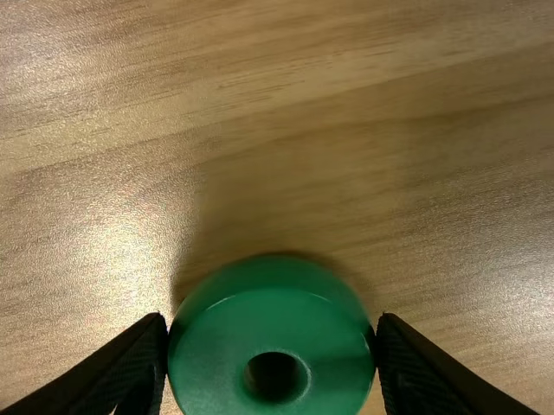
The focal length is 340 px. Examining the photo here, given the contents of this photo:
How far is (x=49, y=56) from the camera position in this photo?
0.271 feet

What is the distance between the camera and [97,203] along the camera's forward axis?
9.3cm

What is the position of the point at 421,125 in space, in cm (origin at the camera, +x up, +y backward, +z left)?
(2.3, -9.0, -4.1)

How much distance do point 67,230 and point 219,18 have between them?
0.233 feet

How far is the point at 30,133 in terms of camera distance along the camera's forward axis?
8.8cm

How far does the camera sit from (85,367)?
6.3 cm

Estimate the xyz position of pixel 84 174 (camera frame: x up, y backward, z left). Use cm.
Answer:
(1.0, -9.1, 5.1)

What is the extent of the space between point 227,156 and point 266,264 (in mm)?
31

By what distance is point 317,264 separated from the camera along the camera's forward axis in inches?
3.92

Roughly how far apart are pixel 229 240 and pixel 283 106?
4.0 centimetres

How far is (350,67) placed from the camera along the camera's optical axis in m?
0.086

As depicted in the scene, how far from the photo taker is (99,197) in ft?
0.305

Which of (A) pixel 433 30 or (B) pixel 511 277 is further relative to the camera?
(B) pixel 511 277

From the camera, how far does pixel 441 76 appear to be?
8.7cm

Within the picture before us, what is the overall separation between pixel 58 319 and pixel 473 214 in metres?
0.130

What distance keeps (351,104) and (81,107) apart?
2.77 inches

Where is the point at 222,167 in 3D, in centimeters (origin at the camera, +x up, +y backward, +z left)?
(1.1, -9.2, 1.3)

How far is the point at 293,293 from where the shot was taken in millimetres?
81

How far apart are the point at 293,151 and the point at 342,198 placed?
0.019 meters

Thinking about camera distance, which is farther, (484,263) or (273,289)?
(484,263)
